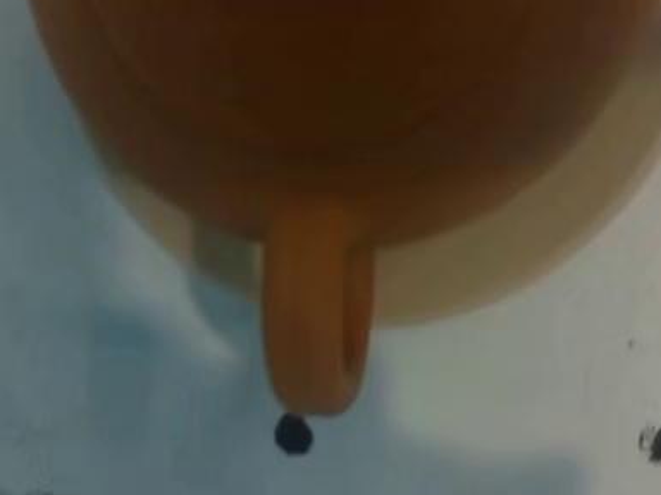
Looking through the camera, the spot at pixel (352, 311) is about 158mm away.
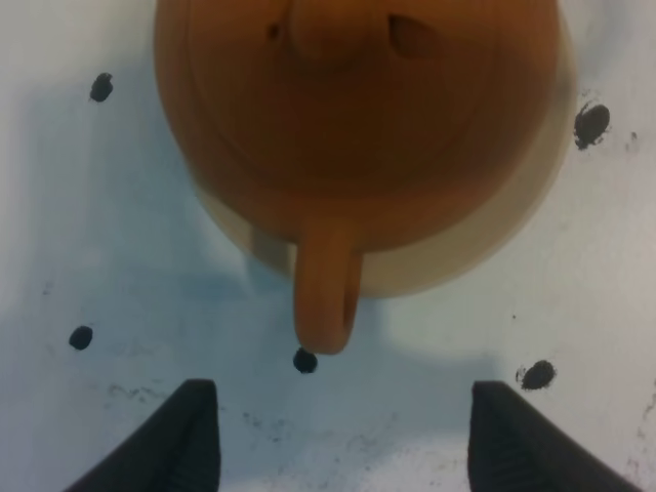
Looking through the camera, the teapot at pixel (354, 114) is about 124mm away.
